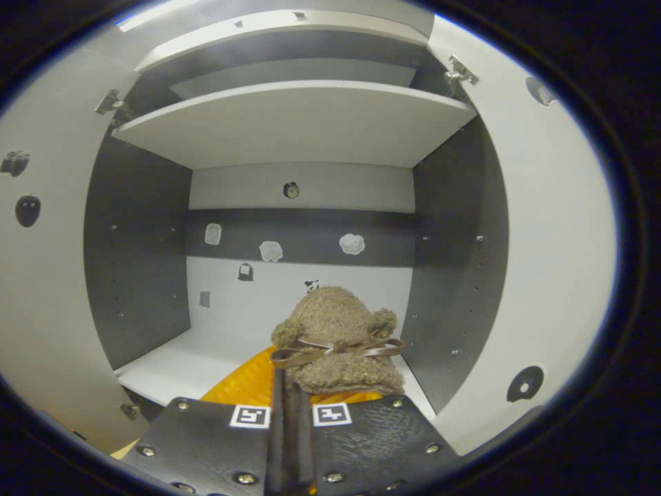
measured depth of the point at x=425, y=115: 22 centimeters
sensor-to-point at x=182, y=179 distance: 38 centimeters
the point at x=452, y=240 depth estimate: 28 centimeters
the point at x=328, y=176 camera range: 43 centimeters
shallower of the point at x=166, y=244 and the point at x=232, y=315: The point at x=166, y=244
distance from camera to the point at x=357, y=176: 43 centimeters
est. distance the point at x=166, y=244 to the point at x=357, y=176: 42 centimeters
